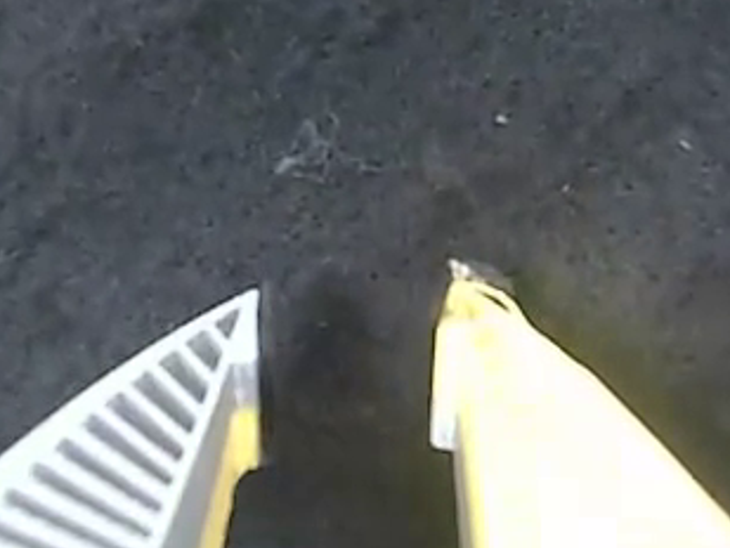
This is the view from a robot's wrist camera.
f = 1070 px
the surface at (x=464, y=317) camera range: 12.1 cm
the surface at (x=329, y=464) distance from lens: 12.9 cm
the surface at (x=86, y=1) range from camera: 12.4 cm
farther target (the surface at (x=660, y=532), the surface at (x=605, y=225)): The surface at (x=605, y=225)
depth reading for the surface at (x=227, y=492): 11.1 cm
